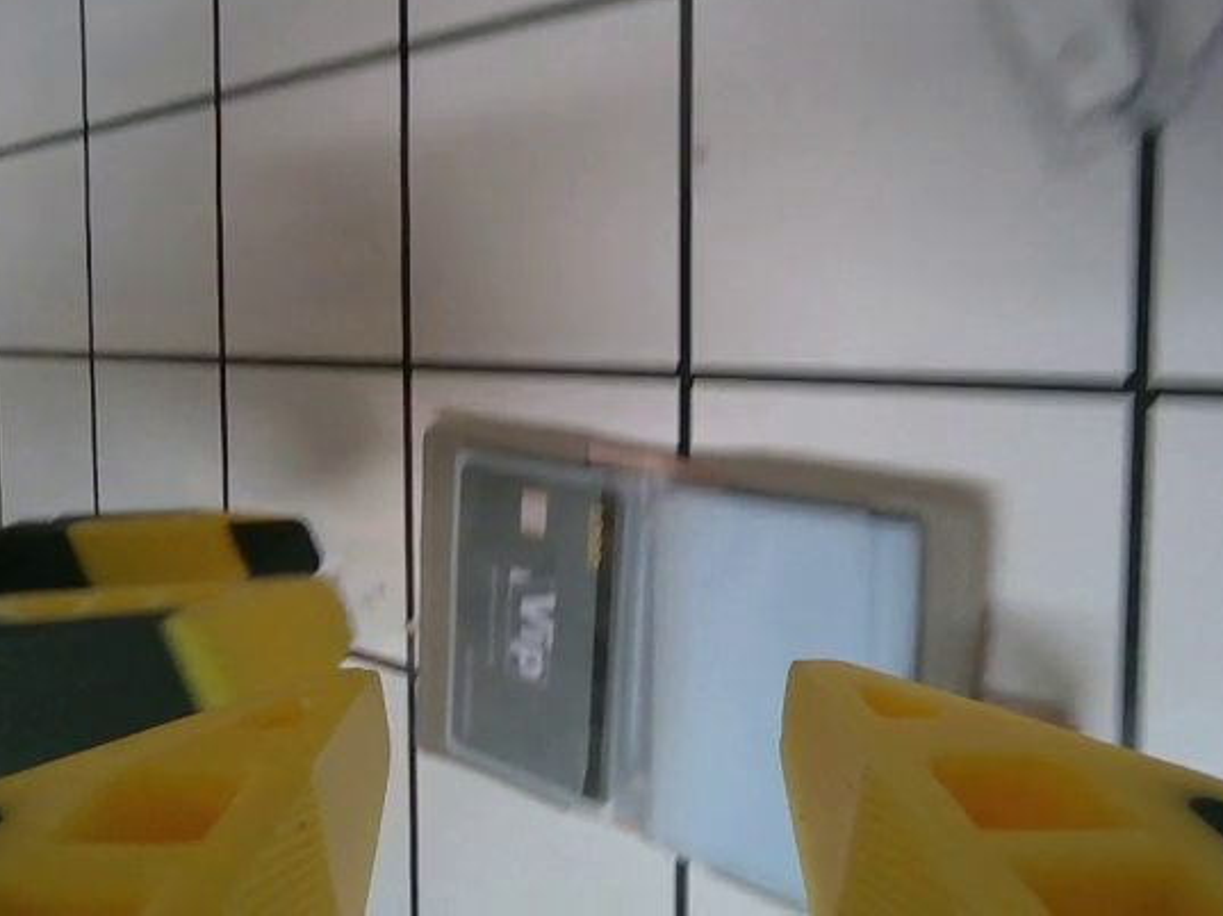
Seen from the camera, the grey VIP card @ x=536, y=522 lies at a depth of 25 cm.
